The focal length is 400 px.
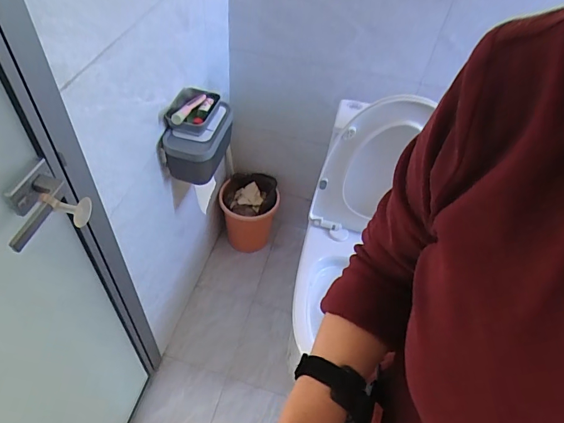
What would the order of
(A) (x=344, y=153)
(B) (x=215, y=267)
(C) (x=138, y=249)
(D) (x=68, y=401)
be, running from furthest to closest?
(B) (x=215, y=267)
(D) (x=68, y=401)
(A) (x=344, y=153)
(C) (x=138, y=249)

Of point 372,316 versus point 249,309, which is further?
point 249,309

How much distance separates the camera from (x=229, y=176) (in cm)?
149.7

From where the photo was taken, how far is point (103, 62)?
645mm

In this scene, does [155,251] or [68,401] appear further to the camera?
[68,401]

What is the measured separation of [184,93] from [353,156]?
0.46 metres

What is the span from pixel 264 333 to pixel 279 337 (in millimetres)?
54

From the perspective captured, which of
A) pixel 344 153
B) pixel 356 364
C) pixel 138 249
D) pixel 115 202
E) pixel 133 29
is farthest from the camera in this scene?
pixel 344 153

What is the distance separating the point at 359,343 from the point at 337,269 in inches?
33.89

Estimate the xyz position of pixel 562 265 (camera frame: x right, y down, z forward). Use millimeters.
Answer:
(129, 25, 197)

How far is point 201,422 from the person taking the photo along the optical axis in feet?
4.05

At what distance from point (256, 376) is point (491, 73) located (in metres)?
1.29

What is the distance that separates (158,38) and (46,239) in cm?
69.9

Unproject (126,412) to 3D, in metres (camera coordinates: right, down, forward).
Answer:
(-0.499, 0.645, 1.255)

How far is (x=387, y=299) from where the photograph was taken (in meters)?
0.41

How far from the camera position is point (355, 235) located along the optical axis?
1268 mm

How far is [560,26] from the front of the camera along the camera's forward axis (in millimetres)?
208

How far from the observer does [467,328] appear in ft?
0.79

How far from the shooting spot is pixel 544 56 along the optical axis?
0.21 metres

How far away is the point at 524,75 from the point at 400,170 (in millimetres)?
137

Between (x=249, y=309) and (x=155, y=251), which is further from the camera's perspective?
(x=249, y=309)

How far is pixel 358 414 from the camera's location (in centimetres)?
39.2

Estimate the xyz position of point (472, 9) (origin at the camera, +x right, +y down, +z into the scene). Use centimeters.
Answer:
(48.6, -51.8, 107.7)
